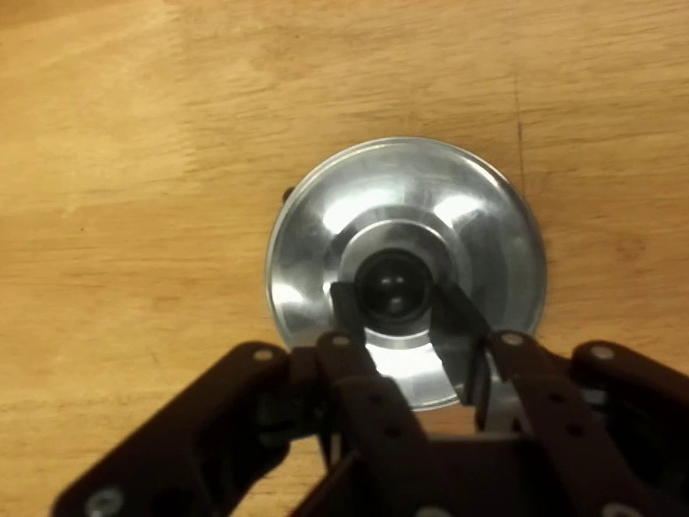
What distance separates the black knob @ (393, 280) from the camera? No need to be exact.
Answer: In this image, the depth of the black knob @ (393, 280) is roughly 17 centimeters.
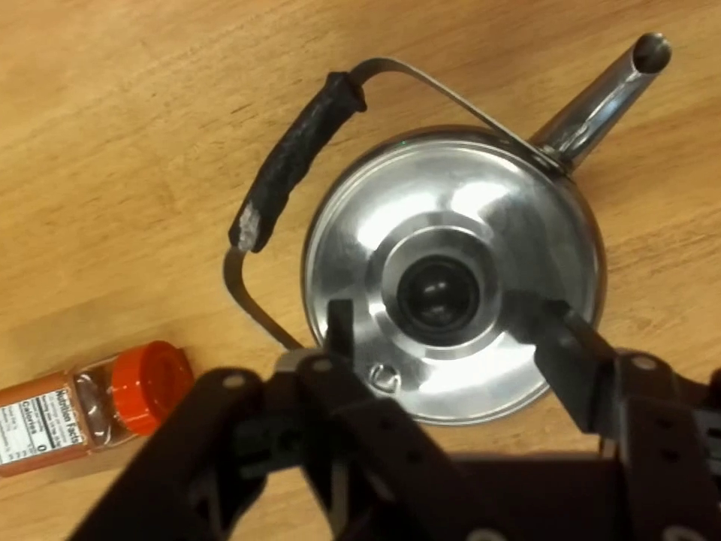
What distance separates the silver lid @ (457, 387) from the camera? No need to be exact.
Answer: In this image, the depth of the silver lid @ (457, 387) is roughly 18 centimeters.
